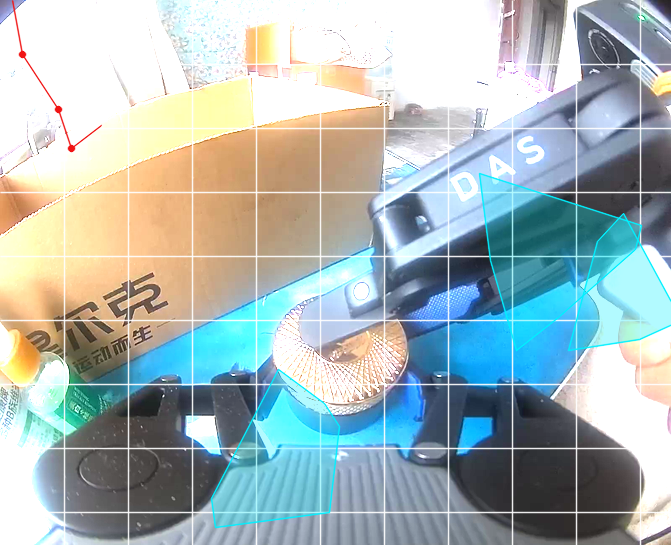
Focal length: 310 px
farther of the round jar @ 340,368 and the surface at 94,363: The surface at 94,363.
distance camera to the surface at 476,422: 15 centimetres.
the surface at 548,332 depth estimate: 19 centimetres.
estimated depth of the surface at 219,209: 15 centimetres.
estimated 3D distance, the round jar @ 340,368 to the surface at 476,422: 9 centimetres.
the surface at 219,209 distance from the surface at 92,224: 6 centimetres.
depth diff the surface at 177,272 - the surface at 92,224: 5 centimetres.
